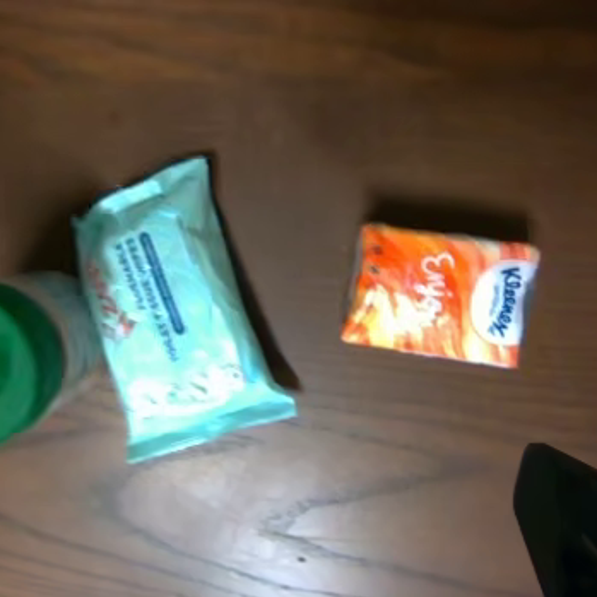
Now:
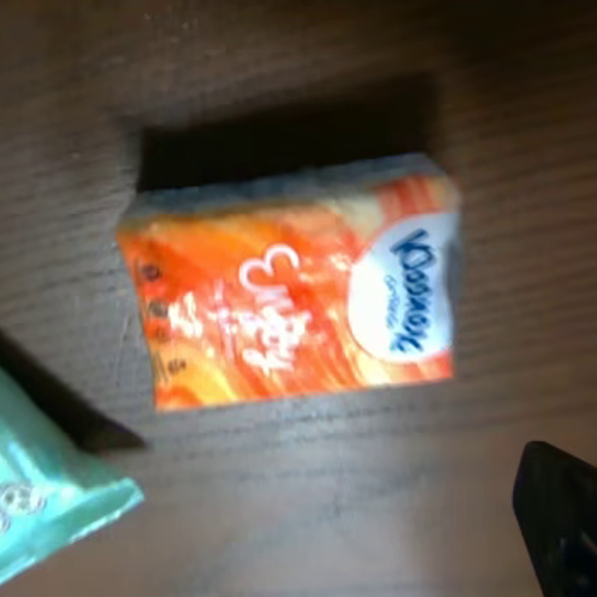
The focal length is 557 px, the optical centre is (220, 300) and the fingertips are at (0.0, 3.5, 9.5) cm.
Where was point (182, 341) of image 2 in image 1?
[379, 292]
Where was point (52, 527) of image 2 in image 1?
[227, 418]
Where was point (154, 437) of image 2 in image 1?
[308, 384]
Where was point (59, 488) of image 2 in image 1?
[256, 380]
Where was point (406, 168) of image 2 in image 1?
[514, 241]
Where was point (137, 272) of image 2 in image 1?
[369, 249]
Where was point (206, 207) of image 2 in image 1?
[411, 229]
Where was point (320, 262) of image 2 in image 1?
[464, 268]
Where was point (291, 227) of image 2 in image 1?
[454, 246]
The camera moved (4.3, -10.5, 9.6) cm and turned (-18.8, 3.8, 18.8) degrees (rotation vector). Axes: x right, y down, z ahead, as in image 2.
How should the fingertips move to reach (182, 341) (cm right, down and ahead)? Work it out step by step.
Match in image 1: (379, 292)
Lens distortion: small
Corrected for the turn = (379, 292) rotated by (18.8, -3.8, -18.8) degrees = (308, 57)
Disparity in y = 57 - 341 = -284 px
Pixels from centre = 57 - 300 = -243 px
Depth = (focal length * move down - pixels from centre * move ahead) / disparity = (557 * (-10.5) - (-243) * 9.6) / (-284) = (-5848.5 - (-2332.8)) / (-284) = -3515.7 / (-284) = 12.4 cm
Right of the camera = (x - centre x) * depth / focal length = (182 - 220) * 12.4 / 557 = -0.8 cm
Down from the camera = (y - centre y) * depth / focal length = (341 - 300) * 12.4 / 557 = 0.9 cm
Offset = (right, down, depth) - fingertips = (-0.8, 0.9, 12.4) - (0.0, 3.5, 9.5) = (-0.8, -2.6, 2.9) cm
Would closing now pinch that exact spot? no
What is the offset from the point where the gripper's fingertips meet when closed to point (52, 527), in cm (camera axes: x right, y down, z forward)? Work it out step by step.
Match in image 1: (227, 418)
Lens distortion: small
Corrected for the turn = (227, 418) rotated by (18.8, -3.8, -18.8) degrees = (198, 234)
Disparity in y = 234 - 527 = -293 px
Pixels from centre = 234 - 300 = -66 px
Depth = (focal length * move down - pixels from centre * move ahead) / disparity = (557 * (-10.5) - (-66) * 9.6) / (-293) = (-5848.5 - (-633.6)) / (-293) = -5214.9 / (-293) = 17.8 cm
Right of the camera = (x - centre x) * depth / focal length = (52 - 220) * 17.8 / 557 = -5.4 cm
Down from the camera = (y - centre y) * depth / focal length = (527 - 300) * 17.8 / 557 = 7.3 cm
Offset = (right, down, depth) - fingertips = (-5.4, 7.3, 17.8) - (0.0, 3.5, 9.5) = (-5.4, 3.8, 8.3) cm
Would closing now pinch that exact spot? no
